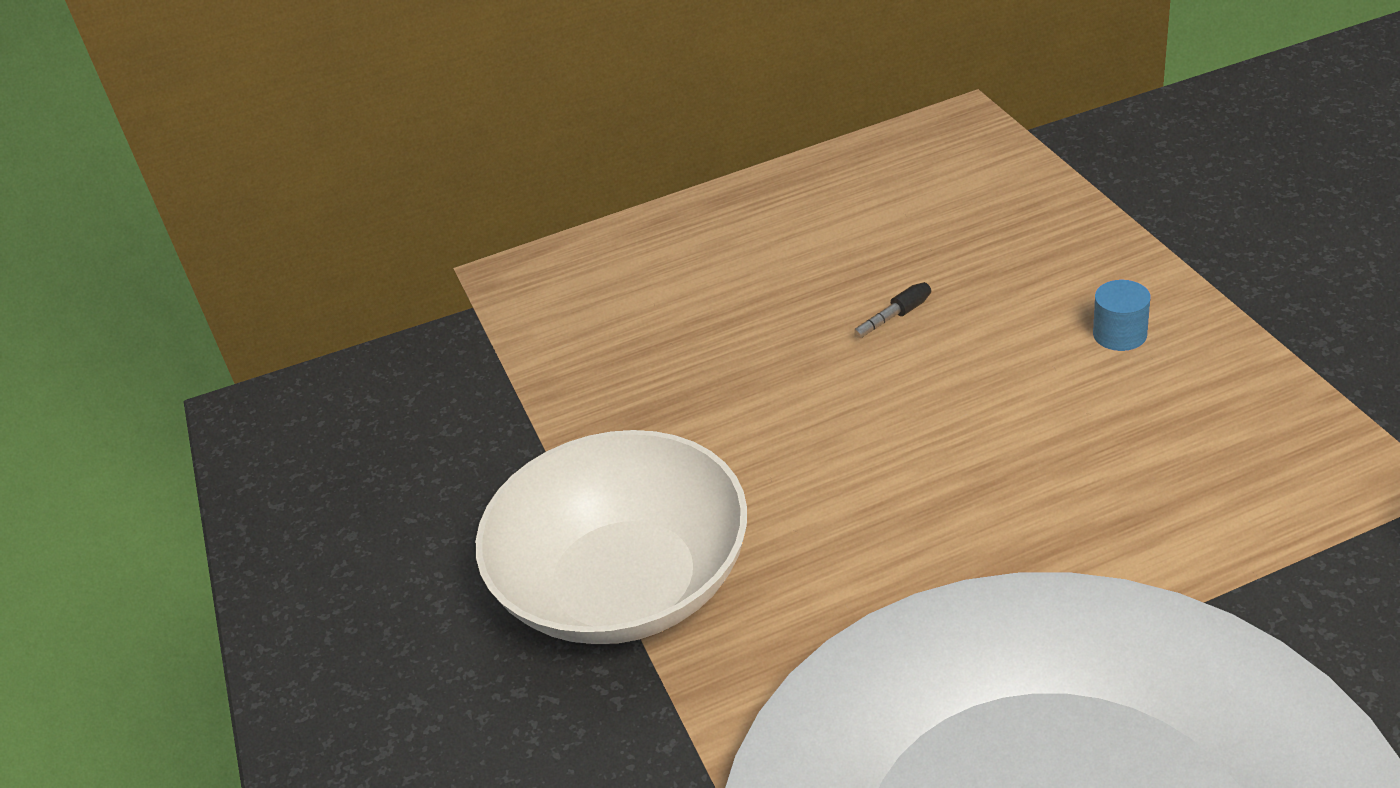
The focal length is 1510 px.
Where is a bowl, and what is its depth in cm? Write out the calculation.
Location: (612, 536)
Opposite edges: (477, 537), (743, 537)
Size in pixels = 743 − 477 = 266 px
True size ≈ 12.0 cm
Depth = focal length × true size ÷ size in pixels = 1510 × 12.0 ÷ 266 = 68.1 cm
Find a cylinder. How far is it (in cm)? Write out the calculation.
Location: (1121, 315)
Opposite edges: (1119, 350), (1123, 280)
Size in pixels = √((1123 − 1119)² + (350 − 280)²) = 70 px
True size ≈ 3.6 cm
Depth = focal length × true size ÷ size in pixels = 1510 × 3.6 ÷ 70 = 77.7 cm
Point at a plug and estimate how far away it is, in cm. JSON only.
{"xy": [896, 307], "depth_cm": 80.7}
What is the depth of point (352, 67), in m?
1.085
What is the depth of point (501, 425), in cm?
79.0
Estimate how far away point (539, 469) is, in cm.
71.3
